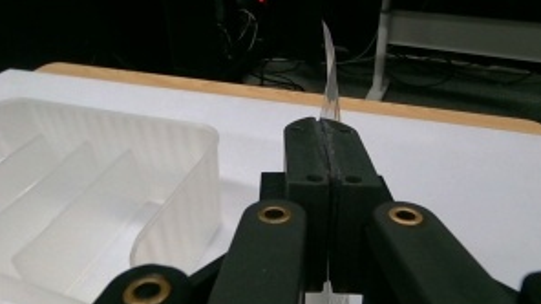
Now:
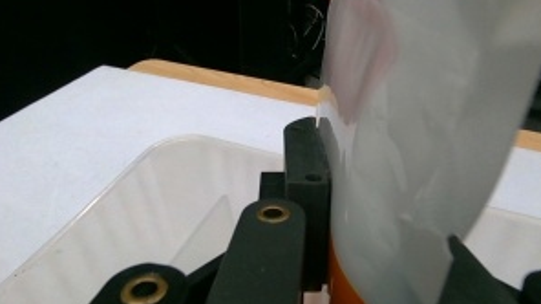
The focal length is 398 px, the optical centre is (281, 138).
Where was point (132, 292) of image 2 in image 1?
on the gripper
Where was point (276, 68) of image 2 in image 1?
[211, 69]
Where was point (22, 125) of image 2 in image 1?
out of view
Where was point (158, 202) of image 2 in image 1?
out of view
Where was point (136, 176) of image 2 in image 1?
out of view
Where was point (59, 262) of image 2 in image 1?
out of view
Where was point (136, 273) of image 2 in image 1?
on the gripper
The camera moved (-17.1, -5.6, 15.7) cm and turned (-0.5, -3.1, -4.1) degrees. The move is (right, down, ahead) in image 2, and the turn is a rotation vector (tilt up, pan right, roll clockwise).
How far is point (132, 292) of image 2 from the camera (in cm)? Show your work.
Same point in image 1: it moves with the camera, so can't triangulate
Depth by eye ≈ 6.0 cm
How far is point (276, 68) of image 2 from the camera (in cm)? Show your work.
Same point in image 1: (211, 69)
Lens distortion: small
With the camera's turn undone = (211, 69) rotated by (0.5, 3.1, 4.1) degrees = (238, 62)
Parallax in x = 238 - 276 = -38 px
Pixels from centre = 238 - 281 = -43 px
Depth = (focal length × move right - pixels from centre × move ahead) / parallax = (398 × (-17.1) - (-43) × 15.7) / (-38) = (-6805.8 - (-675.1)) / (-38) = -6130.7 / (-38) = 161.3 cm
